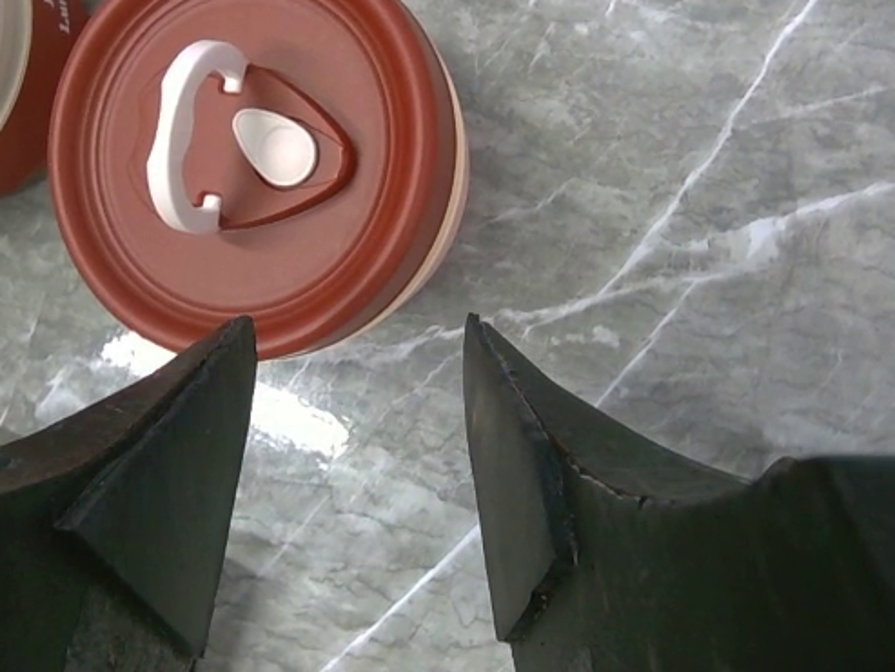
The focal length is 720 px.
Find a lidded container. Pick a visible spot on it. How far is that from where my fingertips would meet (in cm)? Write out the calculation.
Where the fingertips would meet: at (354, 335), depth ≈ 14.9 cm
Lidded container: at (258, 142), depth ≈ 18.0 cm
Ahead = object depth - fingertip depth = 18.0 - 14.9 = 3.1 cm
Right of the fingertips ≈ -2.5 cm
Down from the fingertips ≈ -4.5 cm
Distance = √(ahead² + right² + down²) = √(3.1² + (-2.5)² + (-4.5)²) = 6.0 cm
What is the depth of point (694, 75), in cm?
22.4
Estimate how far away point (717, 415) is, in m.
0.222
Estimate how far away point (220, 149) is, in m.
0.185
